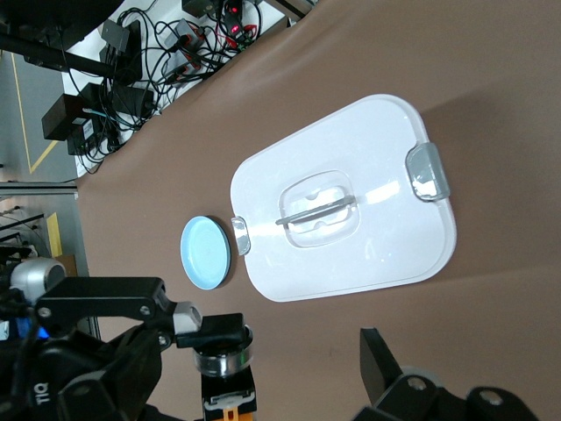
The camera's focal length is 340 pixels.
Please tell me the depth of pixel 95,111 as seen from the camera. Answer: Around 43.4in.
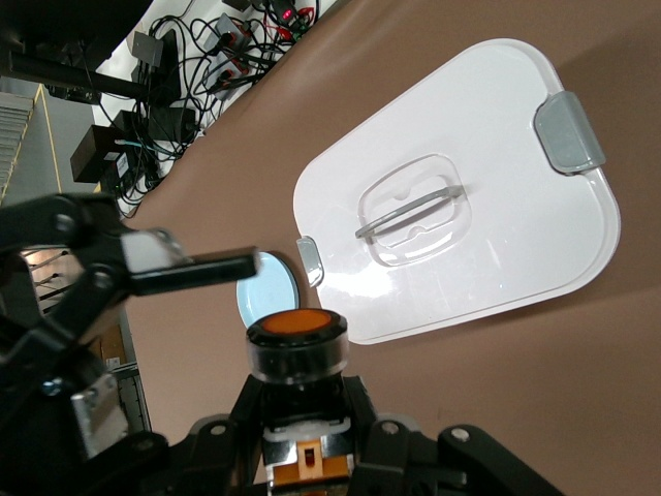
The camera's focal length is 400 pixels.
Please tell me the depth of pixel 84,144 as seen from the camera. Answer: Around 45.2in.
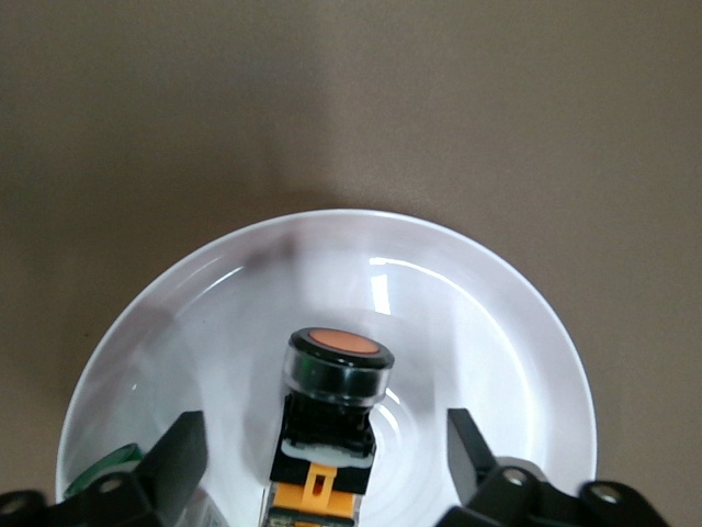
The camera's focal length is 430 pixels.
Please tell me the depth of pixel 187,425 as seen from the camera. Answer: Around 5.4in.
